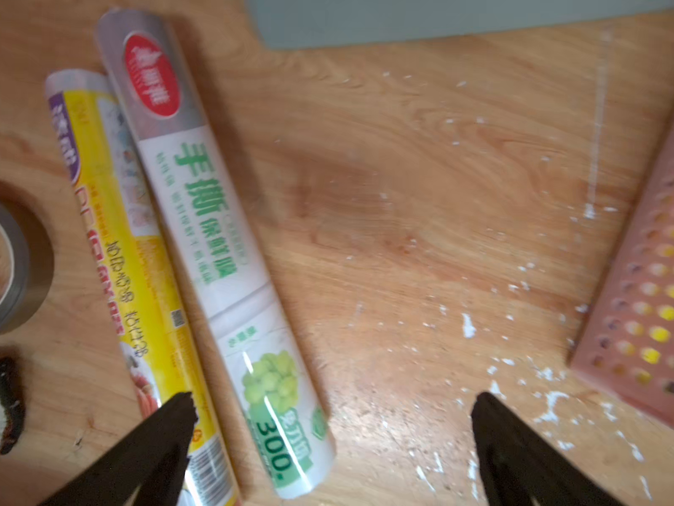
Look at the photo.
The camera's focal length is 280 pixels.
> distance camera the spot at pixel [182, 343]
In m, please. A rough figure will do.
0.19
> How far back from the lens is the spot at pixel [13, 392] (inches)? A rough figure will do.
8
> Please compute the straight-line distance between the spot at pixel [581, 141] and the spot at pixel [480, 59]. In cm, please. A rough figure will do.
11
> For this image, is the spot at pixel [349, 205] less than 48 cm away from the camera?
yes
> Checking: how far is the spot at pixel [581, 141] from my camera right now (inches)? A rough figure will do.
10
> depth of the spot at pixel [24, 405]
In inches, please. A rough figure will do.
8
